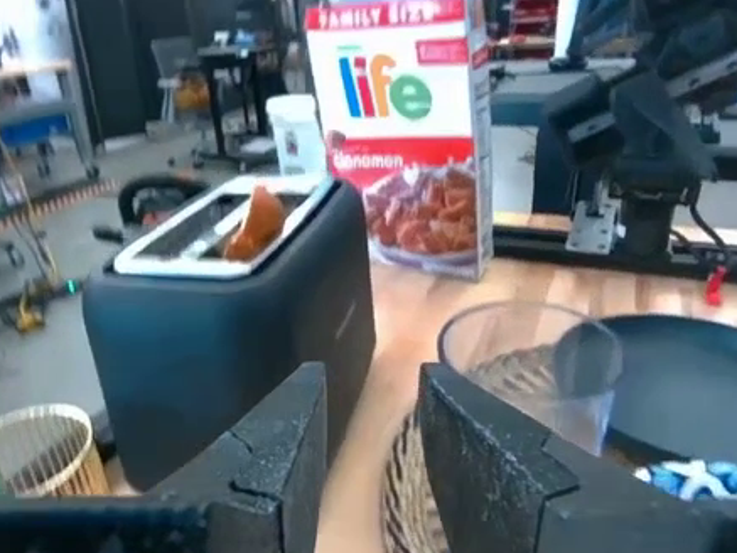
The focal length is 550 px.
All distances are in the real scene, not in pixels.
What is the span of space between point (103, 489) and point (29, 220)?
397.6 cm

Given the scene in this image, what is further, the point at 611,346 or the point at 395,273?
the point at 395,273

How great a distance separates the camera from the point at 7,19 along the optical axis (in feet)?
13.18

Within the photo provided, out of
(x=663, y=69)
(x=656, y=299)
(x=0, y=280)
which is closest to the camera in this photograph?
(x=663, y=69)

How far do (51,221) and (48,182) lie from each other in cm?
54.3

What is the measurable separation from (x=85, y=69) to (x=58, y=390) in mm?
3782

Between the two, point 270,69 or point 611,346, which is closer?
point 611,346

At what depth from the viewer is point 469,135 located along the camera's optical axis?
0.58m

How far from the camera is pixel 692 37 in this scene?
350mm

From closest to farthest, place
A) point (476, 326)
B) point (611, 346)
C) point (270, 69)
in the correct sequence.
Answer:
point (611, 346)
point (476, 326)
point (270, 69)

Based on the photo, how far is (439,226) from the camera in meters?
0.66

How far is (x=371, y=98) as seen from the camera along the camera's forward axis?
0.61m

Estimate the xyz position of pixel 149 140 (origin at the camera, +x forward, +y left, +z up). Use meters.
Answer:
(5.266, 2.175, 1.344)

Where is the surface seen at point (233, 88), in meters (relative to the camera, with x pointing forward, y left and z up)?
(4.937, 1.240, 1.717)

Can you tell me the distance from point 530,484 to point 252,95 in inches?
203.67

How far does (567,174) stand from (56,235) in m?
3.32

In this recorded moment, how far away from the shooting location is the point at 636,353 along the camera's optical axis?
1.639 feet

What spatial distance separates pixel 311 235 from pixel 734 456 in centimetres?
32.6

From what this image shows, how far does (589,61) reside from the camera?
1.37 m

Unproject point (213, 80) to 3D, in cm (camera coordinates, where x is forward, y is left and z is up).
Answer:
(462.0, 133.7, 168.5)

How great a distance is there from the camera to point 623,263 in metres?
0.69

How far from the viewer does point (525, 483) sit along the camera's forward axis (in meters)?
0.06

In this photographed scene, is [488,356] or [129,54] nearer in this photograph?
[488,356]
